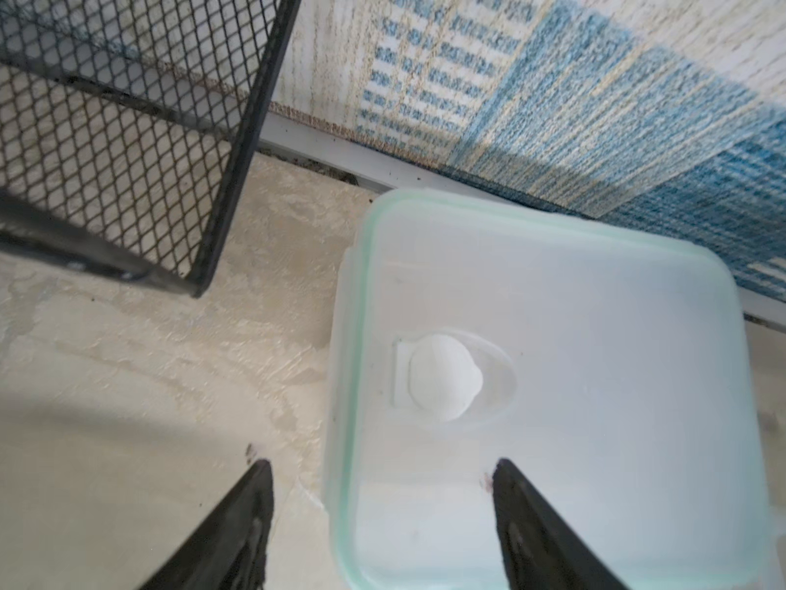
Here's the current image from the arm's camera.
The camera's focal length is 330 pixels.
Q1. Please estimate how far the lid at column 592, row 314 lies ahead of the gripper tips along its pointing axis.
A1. 56 mm

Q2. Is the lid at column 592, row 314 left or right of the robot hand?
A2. right

